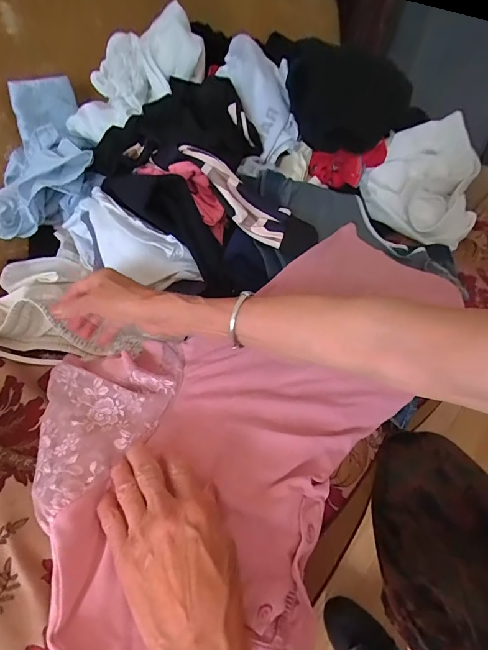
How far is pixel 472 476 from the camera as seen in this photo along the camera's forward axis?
409 mm

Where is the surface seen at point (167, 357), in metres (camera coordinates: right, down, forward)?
(-0.086, 0.037, 0.405)

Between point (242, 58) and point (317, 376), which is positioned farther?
point (242, 58)

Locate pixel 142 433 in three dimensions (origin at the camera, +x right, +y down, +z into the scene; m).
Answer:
(-0.096, 0.102, 0.337)

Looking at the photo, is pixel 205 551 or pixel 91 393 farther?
pixel 91 393

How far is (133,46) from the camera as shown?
0.589m

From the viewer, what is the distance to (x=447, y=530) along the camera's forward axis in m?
0.389

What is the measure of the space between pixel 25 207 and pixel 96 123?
18.6cm

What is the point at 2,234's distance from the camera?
51.8cm

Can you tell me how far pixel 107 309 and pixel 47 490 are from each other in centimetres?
17.0

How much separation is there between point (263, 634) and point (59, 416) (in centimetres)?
25.1

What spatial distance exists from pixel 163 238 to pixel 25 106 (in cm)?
35.2

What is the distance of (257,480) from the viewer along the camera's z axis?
1.066 feet

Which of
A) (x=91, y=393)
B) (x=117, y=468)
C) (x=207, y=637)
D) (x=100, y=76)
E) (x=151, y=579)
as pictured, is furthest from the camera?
(x=100, y=76)

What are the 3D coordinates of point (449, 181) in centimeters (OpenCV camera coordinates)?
(38.1, -26.6, 70.4)

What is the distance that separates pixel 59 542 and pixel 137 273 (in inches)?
12.81

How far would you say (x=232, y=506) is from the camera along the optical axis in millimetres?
302

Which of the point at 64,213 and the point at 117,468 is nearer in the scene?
the point at 117,468

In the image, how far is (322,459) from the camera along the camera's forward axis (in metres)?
0.362

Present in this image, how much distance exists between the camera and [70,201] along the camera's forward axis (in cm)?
55.6

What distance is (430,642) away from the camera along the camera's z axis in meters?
0.444

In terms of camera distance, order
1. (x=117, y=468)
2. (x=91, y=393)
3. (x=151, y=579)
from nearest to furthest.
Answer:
(x=151, y=579) → (x=117, y=468) → (x=91, y=393)

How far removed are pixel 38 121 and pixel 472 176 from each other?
0.786 m
